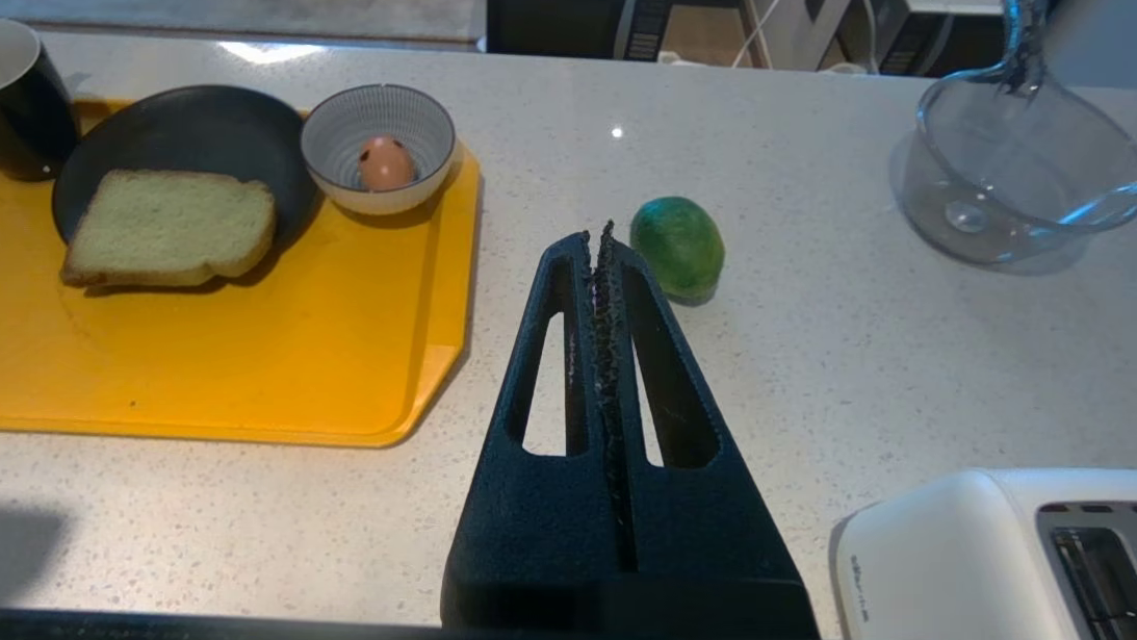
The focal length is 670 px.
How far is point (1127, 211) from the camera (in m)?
0.49
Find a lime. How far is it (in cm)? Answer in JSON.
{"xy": [678, 246], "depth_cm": 47.9}
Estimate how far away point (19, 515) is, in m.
0.40
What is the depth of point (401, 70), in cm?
64.4
